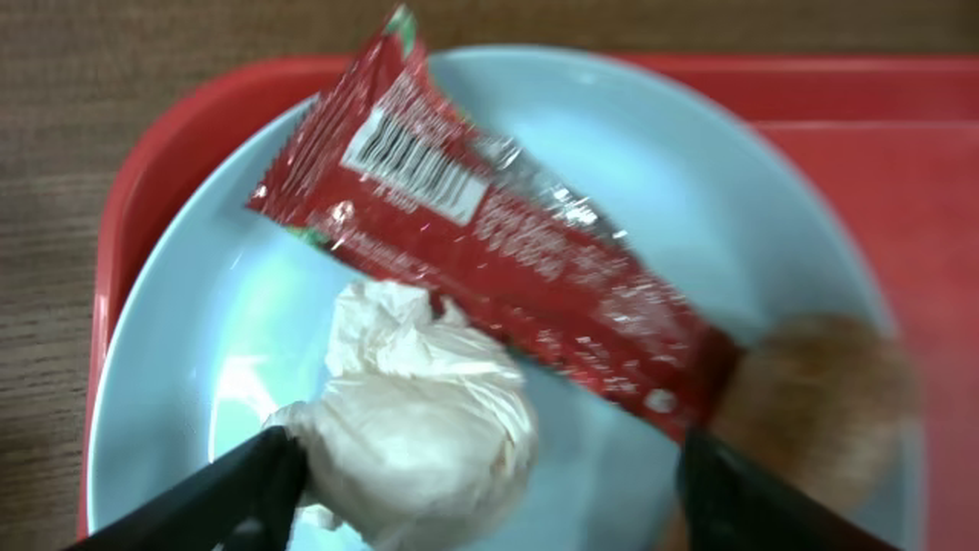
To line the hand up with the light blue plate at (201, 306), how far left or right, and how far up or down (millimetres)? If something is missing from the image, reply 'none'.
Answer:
left: 68 millimeters and up: 14 millimeters
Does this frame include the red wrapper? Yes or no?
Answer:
yes
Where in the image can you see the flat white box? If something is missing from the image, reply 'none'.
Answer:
none
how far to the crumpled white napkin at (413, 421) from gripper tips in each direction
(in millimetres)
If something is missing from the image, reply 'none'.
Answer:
left: 13 millimeters, up: 8 millimeters and back: 0 millimeters
